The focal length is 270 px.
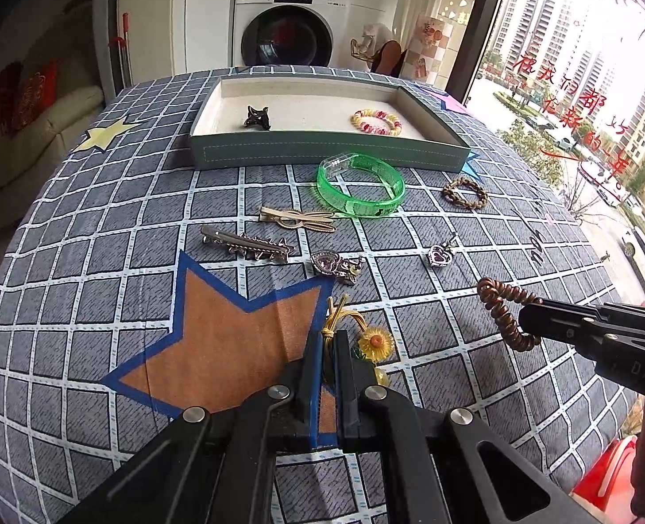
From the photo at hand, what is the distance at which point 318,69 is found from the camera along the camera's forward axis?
478 mm

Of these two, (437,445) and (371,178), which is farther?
(371,178)

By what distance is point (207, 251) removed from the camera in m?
0.17

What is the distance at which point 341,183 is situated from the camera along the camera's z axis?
23.1 centimetres

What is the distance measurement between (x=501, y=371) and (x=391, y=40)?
1426 millimetres

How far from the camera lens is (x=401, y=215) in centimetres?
21.7

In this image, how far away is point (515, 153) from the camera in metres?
0.39

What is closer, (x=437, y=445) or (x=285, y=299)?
(x=437, y=445)

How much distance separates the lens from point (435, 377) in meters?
0.14

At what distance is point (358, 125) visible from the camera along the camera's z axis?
0.30 m

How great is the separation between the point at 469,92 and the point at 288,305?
145.5 centimetres

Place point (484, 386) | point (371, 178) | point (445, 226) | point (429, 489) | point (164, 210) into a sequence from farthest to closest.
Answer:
point (371, 178)
point (445, 226)
point (164, 210)
point (484, 386)
point (429, 489)

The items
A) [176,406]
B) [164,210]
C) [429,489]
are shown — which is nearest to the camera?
[429,489]

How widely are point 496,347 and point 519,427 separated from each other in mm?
62

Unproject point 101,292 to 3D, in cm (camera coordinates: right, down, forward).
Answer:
(-15.1, 1.9, 14.0)

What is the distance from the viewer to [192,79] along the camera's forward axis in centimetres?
41.0

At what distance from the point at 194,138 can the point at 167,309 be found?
14.4 centimetres

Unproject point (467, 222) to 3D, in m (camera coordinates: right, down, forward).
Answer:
(0.133, -0.037, 0.225)

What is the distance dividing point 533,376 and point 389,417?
0.529 ft

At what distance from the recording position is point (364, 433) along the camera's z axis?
65 millimetres

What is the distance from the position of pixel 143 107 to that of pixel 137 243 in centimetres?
33.1

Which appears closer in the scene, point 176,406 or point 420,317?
point 176,406

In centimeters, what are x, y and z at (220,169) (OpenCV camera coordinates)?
(-9.4, -8.4, 22.8)
